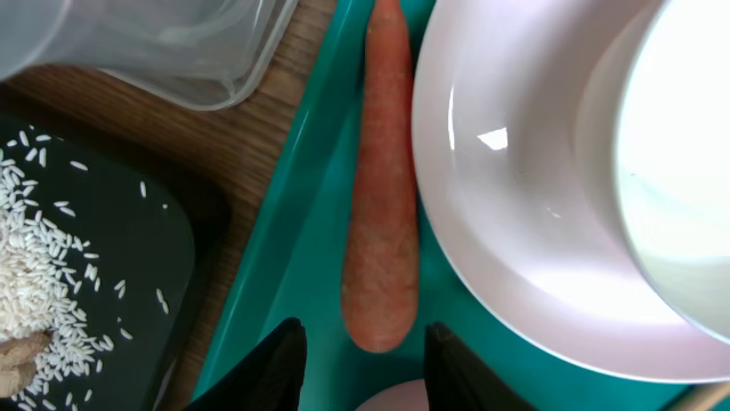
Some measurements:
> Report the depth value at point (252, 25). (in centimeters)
Approximately 13.6 centimeters.
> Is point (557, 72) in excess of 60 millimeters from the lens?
Yep.
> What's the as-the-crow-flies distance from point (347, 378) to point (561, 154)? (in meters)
Approximately 0.130 meters.
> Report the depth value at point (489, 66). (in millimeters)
Approximately 130 millimeters.
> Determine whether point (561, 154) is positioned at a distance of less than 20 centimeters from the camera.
Yep.
